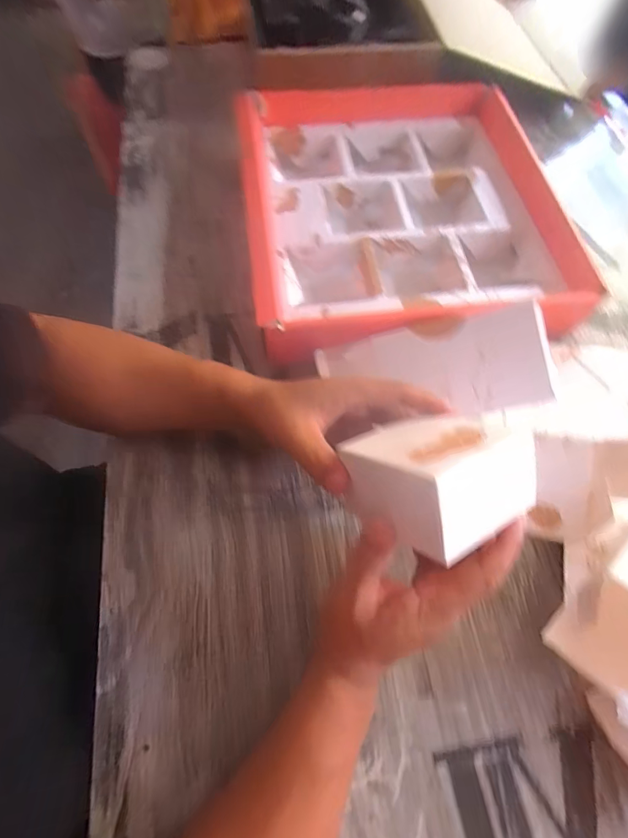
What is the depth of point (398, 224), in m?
0.447
